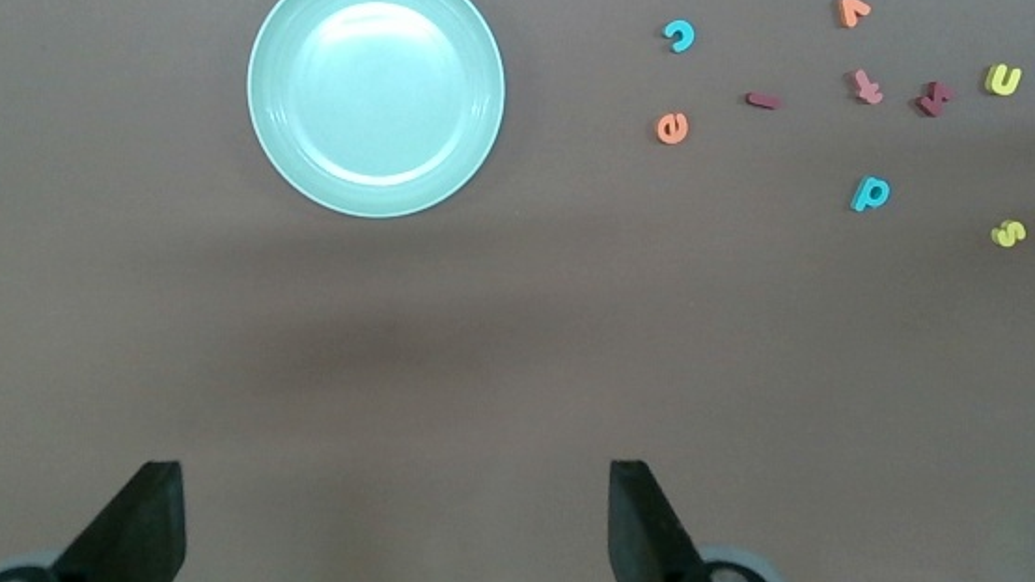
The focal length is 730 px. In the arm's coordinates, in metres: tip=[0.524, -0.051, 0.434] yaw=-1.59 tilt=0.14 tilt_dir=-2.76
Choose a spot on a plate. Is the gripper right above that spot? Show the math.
Plate: at (373, 71)
Going straight down, the gripper lands at: (400, 163)
Gap right in the picture: about -0.018 m
Gap up in the picture: about 0.075 m
Picture right, in the arm's axes = (cos(yaw), sin(yaw)) = (cos(-1.59), sin(-1.59)) = (-0.019, -1.000)
Picture up, in the arm's axes = (-sin(yaw), cos(yaw)) = (1.000, -0.019)
Move = gap right * picture right + gap up * picture up = -0.018 * (-0.019, -1.000) + 0.075 * (1.000, -0.019) = (0.075, 0.017) m
New position = tip + move = (0.524, -0.051) + (0.075, 0.017) = (0.599, -0.034) m
Distance to move = sqrt(0.075^2 + 0.017^2) = 0.077 m
Lined up (within 0.02 m)? 0.077 >= 0.02, so no
